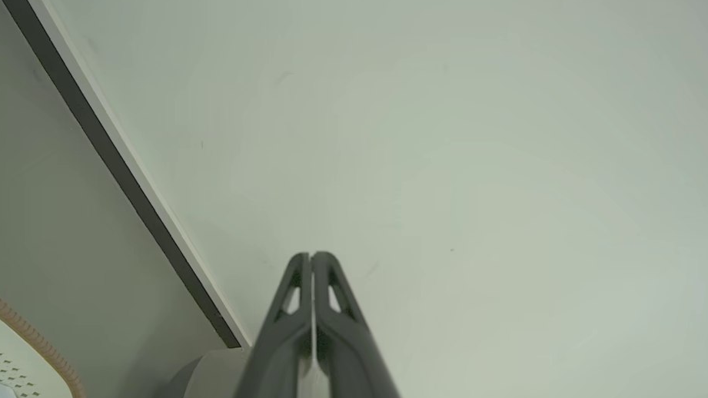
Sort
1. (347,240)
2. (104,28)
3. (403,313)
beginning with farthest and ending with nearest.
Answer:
(403,313) > (347,240) > (104,28)

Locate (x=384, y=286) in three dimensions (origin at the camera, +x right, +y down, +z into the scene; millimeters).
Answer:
(67, 195, 842)

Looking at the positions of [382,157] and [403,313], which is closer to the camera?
[382,157]

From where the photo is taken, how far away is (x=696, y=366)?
98.1cm

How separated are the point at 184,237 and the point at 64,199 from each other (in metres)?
0.243

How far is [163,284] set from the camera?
29.94 inches

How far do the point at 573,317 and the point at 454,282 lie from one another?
0.982ft

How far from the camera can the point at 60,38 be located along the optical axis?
21.19 inches

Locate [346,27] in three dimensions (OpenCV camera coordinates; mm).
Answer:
(-13, -248, 567)

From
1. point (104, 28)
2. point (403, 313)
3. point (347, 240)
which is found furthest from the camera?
point (403, 313)

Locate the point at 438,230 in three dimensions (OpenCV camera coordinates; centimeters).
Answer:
(16.3, 6.2, 76.3)

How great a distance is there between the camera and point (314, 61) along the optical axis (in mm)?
590

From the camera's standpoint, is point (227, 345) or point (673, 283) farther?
point (227, 345)

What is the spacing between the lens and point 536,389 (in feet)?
3.433

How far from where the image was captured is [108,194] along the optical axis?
2.156ft

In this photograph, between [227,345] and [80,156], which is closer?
[80,156]

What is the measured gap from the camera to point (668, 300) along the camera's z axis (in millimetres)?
855

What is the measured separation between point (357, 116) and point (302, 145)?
0.107 m

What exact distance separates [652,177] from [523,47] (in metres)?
0.342

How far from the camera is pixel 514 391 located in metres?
1.059

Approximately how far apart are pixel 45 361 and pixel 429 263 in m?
0.674

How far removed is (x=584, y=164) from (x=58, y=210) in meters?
0.876

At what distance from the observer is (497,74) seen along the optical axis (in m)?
0.612
